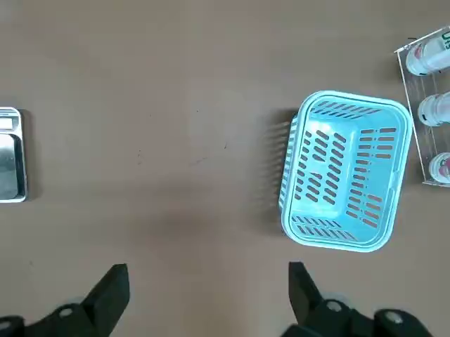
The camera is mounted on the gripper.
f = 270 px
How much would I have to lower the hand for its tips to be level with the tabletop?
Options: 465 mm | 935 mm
465 mm
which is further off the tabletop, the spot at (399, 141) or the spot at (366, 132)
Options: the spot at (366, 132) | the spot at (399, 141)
the spot at (399, 141)
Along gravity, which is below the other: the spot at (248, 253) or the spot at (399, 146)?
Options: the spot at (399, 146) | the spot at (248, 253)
the spot at (248, 253)
